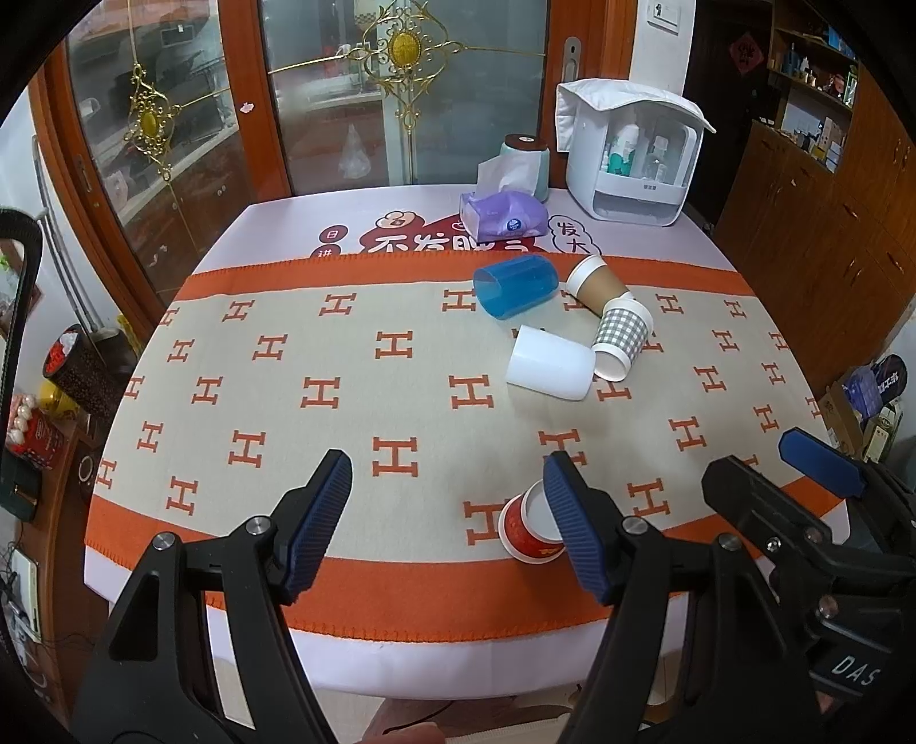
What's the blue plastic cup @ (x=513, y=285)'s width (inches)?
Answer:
Around 2.8 in, I'd say.
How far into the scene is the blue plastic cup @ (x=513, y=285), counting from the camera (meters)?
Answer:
Around 0.444 m.
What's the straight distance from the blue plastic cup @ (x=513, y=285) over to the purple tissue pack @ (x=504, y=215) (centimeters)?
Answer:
About 19.7 cm.
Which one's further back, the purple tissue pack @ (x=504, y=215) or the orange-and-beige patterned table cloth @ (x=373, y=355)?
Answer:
Looks like the purple tissue pack.
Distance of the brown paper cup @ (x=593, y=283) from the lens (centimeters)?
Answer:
Depth: 45.0 cm.
